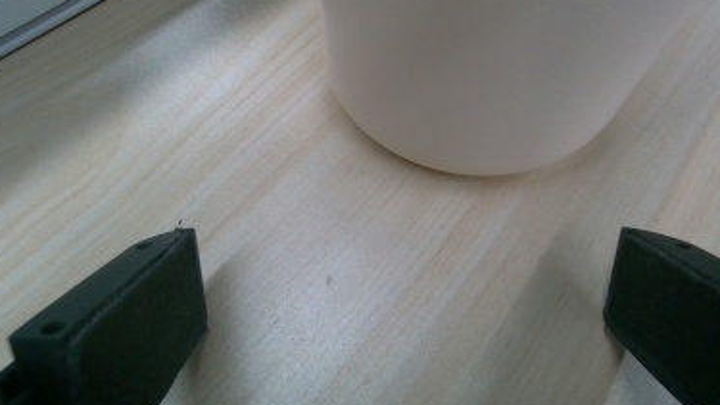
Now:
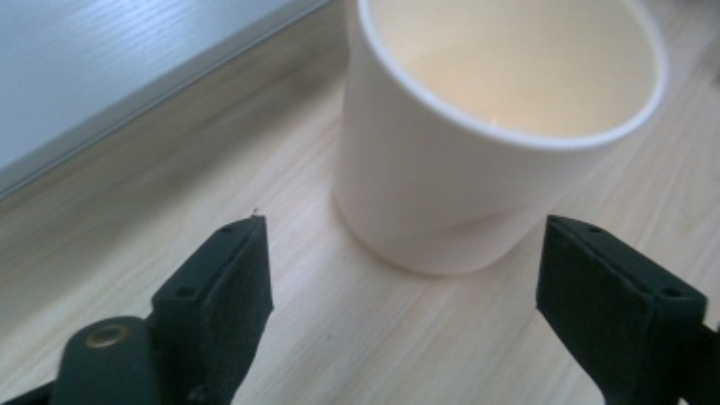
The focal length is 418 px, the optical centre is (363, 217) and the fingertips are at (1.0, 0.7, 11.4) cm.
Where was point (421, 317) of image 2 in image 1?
[472, 241]
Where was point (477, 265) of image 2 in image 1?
[556, 156]
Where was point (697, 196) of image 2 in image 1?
out of view
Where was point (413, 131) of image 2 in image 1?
out of view
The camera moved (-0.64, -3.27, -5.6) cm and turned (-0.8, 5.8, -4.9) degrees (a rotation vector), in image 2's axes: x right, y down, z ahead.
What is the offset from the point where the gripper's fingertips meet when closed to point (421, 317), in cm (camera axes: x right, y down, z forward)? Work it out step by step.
Same point in image 1: (472, 241)
Lens distortion: small
Corrected for the turn = (472, 241) rotated by (0.8, -5.8, 4.9) degrees = (426, 242)
Parallax in y = 242 − 317 = -75 px
Pixels from centre = 242 − 217 = 25 px
Depth = (focal length × move down − pixels from centre × move ahead) ÷ parallax = (418 × (-3.27) − 25 × (-5.6)) ÷ (-75) = (-1366.86 − (-140)) ÷ (-75) = -1226.86 ÷ (-75) = 16.4 cm
Right of the camera = (x − centre x) × depth ÷ focal length = (421 − 363) × 16.4 ÷ 418 = 2.3 cm
Down from the camera = (y − centre y) × depth ÷ focal length = (317 − 217) × 16.4 ÷ 418 = 3.9 cm
From the fingertips = (right, down, depth) − fingertips = (2.3, 3.9, 16.4) − (1.0, 0.7, 11.4) = (1.3, 3.2, 5.0) cm
Between the fingers? no
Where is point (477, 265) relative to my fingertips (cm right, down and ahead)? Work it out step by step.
Same point in image 1: (556, 156)
Lens distortion: small
Corrected for the turn = (556, 156) rotated by (0.8, -5.8, 4.9) degrees = (512, 167)
Parallax in y = 167 − 265 = -98 px
Pixels from centre = 167 − 217 = -50 px
Depth = (focal length × move down − pixels from centre × move ahead) ÷ parallax = (418 × (-3.27) − (-50) × (-5.6)) ÷ (-98) = (-1366.86 − 280) ÷ (-98) = -1646.86 ÷ (-98) = 16.8 cm
Right of the camera = (x − centre x) × depth ÷ focal length = (477 − 363) × 16.8 ÷ 418 = 4.6 cm
Down from the camera = (y − centre y) × depth ÷ focal length = (265 − 217) × 16.8 ÷ 418 = 1.9 cm
From the fingertips = (right, down, depth) − fingertips = (4.6, 1.9, 16.8) − (1.0, 0.7, 11.4) = (3.6, 1.2, 5.4) cm
Between the fingers? no
